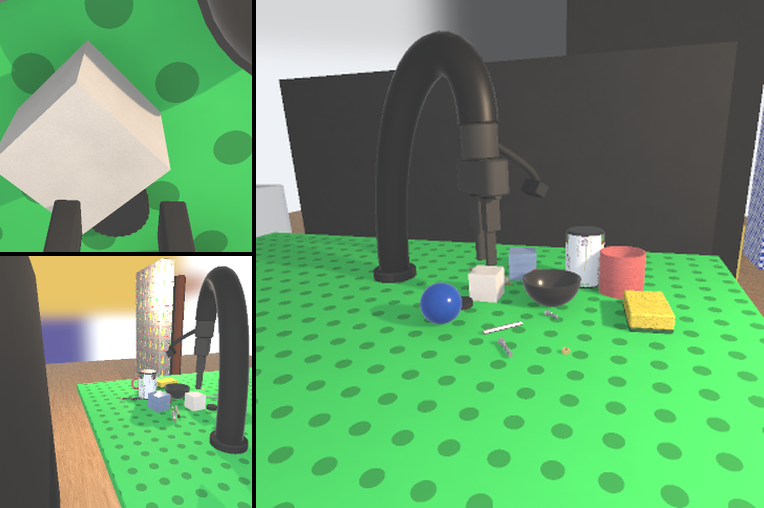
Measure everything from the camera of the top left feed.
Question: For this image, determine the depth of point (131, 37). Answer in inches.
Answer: 7.3 inches from the camera.

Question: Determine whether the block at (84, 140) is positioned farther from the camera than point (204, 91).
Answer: no

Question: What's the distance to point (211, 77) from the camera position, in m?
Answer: It's 0.195 metres away.

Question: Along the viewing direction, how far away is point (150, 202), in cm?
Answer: 23.2 centimetres or so.

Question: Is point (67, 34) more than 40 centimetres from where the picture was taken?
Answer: no

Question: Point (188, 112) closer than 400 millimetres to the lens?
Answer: yes

